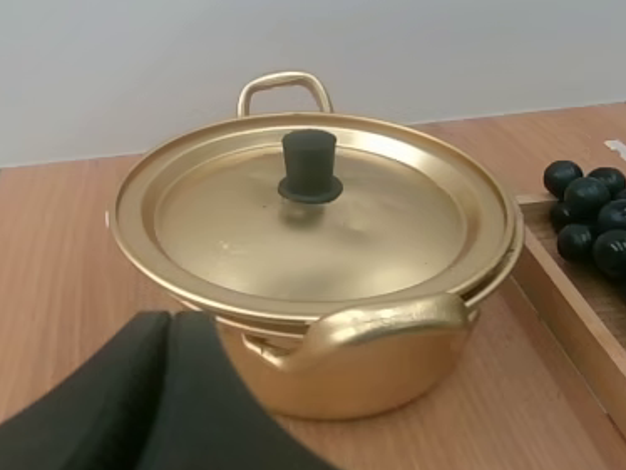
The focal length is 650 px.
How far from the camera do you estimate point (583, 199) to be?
34.2 cm

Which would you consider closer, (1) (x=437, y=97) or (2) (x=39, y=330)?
(2) (x=39, y=330)

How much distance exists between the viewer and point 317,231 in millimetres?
265

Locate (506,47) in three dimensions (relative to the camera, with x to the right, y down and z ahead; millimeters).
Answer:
(143, -140, 490)

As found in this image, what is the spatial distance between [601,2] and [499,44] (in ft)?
0.256

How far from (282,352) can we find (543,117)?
362mm

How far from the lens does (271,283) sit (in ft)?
0.800

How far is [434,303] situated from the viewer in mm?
205

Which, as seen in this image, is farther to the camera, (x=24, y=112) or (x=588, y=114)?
(x=588, y=114)

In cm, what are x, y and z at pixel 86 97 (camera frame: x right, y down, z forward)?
(-16.4, -9.9, 45.2)

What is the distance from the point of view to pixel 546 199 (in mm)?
375

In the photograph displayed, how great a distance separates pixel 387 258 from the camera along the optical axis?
0.257 meters

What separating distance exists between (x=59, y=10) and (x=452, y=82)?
0.290 m

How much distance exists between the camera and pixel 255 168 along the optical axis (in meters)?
0.315

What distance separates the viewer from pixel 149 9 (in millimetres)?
424

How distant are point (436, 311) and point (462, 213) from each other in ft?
0.321

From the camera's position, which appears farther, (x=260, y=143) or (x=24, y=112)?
(x=24, y=112)
